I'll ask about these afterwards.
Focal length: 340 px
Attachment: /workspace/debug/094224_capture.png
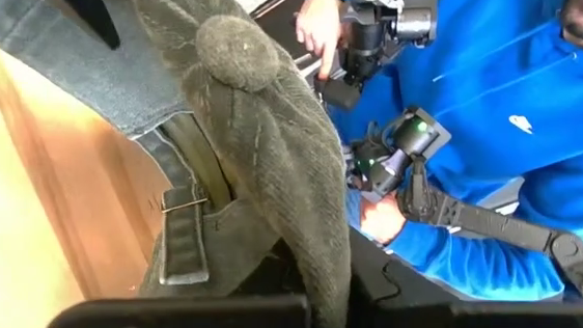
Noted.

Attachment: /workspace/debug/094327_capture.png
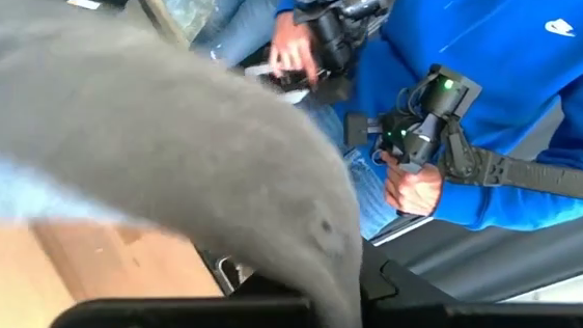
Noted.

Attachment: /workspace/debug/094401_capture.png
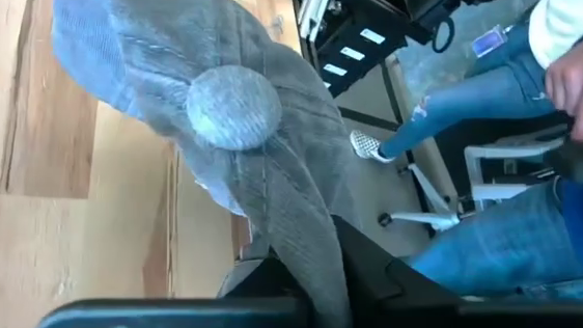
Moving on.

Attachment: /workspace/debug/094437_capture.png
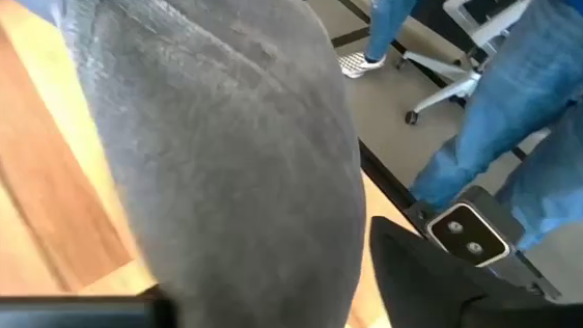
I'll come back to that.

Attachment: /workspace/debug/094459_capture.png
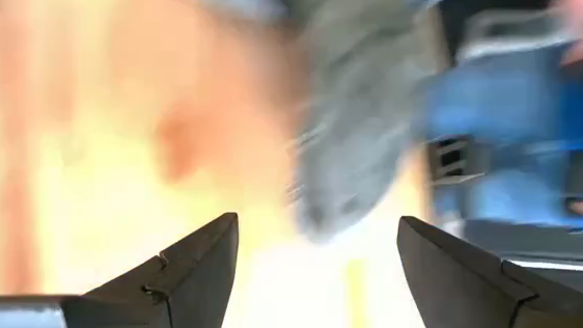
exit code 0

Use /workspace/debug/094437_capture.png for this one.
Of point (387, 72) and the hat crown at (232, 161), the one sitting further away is point (387, 72).
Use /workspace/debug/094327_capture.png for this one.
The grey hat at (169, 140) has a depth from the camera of 0.078 m.
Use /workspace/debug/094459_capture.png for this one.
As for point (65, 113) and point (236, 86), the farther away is point (236, 86).
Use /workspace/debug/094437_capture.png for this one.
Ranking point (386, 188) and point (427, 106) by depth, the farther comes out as point (427, 106).
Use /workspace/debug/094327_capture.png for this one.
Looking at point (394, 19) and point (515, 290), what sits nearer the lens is point (394, 19).
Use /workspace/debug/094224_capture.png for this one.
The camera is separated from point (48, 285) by 0.151 m.
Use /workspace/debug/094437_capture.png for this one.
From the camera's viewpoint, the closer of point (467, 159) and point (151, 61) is point (151, 61).
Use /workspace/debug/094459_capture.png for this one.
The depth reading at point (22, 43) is 0.153 m.
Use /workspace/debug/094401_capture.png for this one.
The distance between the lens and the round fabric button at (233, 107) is 0.084 m.
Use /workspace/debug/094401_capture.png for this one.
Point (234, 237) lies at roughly 0.235 m from the camera.
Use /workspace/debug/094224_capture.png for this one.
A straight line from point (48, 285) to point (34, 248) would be 0.018 m long.
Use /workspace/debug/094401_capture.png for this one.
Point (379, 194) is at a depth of 1.713 m.
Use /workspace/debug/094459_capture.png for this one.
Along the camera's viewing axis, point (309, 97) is 0.269 m out.
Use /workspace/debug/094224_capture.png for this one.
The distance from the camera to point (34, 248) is 0.152 m.
